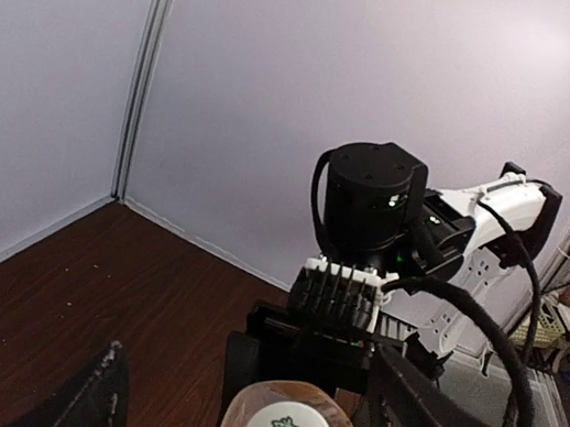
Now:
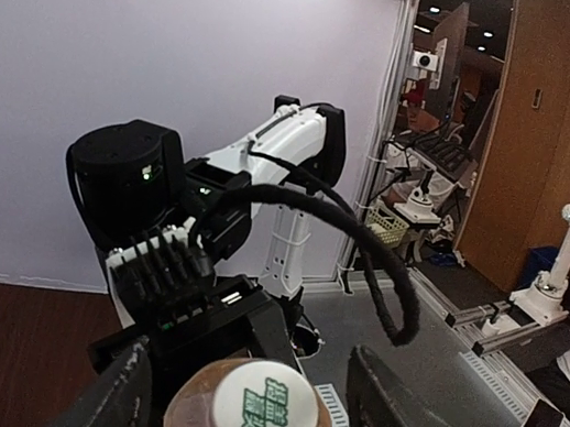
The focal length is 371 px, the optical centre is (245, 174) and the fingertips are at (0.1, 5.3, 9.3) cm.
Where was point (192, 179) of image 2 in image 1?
[424, 206]
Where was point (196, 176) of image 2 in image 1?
[428, 204]
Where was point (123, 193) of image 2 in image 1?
[365, 211]
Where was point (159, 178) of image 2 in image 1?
[400, 207]
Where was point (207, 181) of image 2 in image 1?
[437, 212]
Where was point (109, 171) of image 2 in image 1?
[360, 190]
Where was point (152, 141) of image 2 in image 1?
[405, 172]
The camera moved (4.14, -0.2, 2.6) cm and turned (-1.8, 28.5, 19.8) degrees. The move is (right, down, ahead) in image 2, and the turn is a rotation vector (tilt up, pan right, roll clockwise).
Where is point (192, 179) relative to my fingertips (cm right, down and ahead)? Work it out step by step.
Same point in image 1: (424, 206)
Lens distortion: too large to triangulate
Estimated depth ~ 32.0 cm
Right of the camera = (x - centre x) * depth / focal length = (192 - 245) * 32.0 / 371 = -4.6 cm
Down from the camera = (y - centre y) * depth / focal length = (179 - 174) * 32.0 / 371 = 0.4 cm
Offset = (right, down, depth) - fingertips = (-4.6, 0.4, 32.0) - (0.1, 5.3, 9.3) = (-4.7, -4.9, 22.7) cm
Would closing now pinch that exact spot? no
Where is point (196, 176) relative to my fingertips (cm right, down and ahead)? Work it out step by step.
Same point in image 1: (428, 204)
Lens distortion: too large to triangulate
Estimated depth ~ 32.1 cm
Right of the camera = (x - centre x) * depth / focal length = (196 - 245) * 32.1 / 371 = -4.2 cm
Down from the camera = (y - centre y) * depth / focal length = (176 - 174) * 32.1 / 371 = 0.2 cm
Offset = (right, down, depth) - fingertips = (-4.2, 0.2, 32.1) - (0.1, 5.3, 9.3) = (-4.3, -5.1, 22.8) cm
Would closing now pinch that exact spot? no
